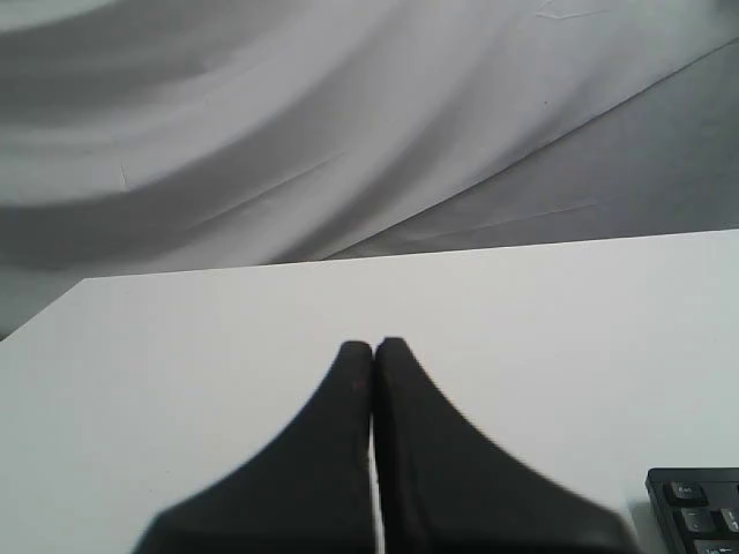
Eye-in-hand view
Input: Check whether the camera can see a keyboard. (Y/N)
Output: Y.
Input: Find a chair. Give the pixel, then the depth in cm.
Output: I can't answer that: there isn't a chair in the photo.
